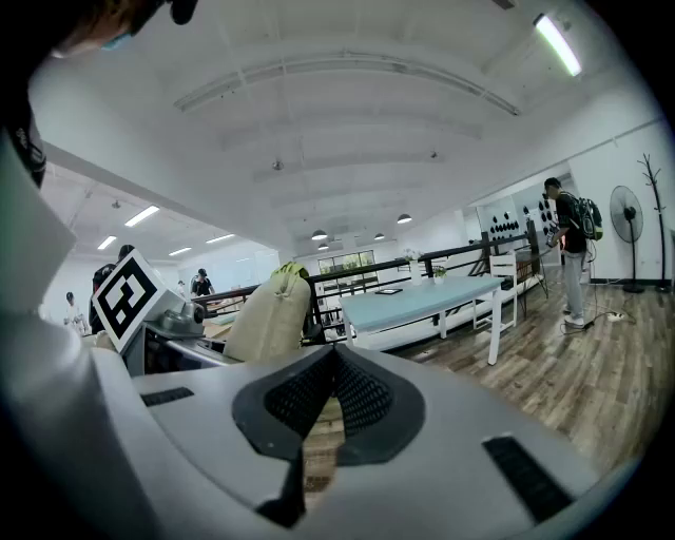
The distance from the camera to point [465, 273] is 3492 mm.
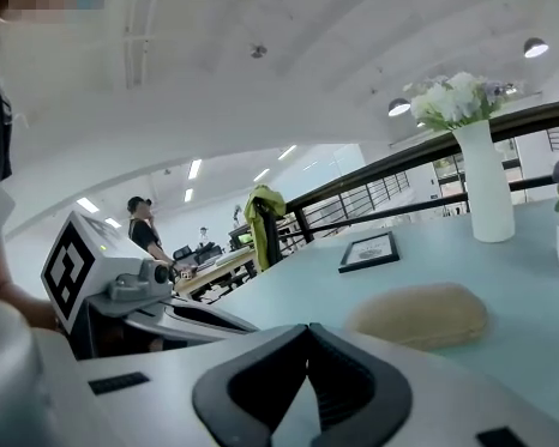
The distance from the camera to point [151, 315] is 122 mm.
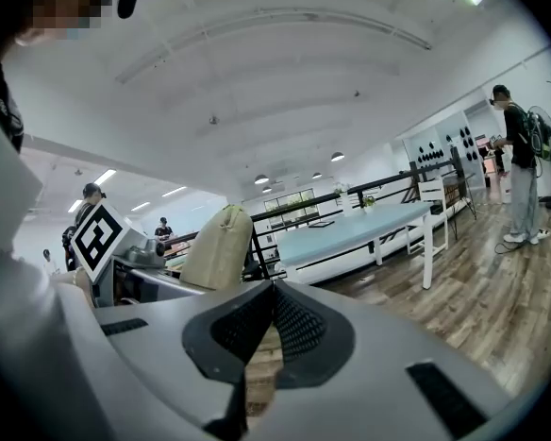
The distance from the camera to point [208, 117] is 2379 mm.
